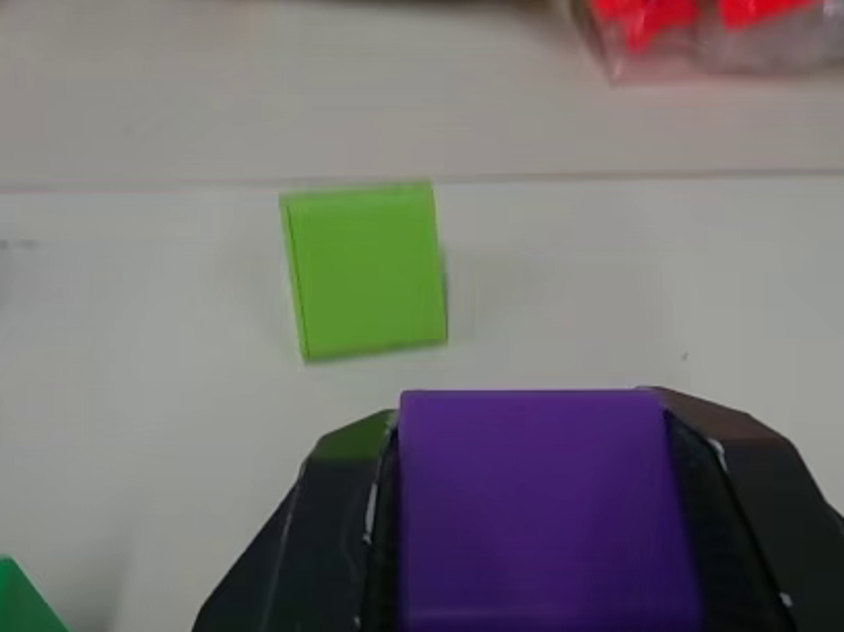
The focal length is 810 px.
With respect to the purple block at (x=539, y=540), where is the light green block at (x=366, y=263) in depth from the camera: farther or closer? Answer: Farther.
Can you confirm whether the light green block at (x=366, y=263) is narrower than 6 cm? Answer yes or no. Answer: Yes.
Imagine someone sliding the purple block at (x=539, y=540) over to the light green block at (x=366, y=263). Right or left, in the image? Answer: Left.
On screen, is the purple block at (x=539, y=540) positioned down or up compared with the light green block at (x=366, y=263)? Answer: Down.
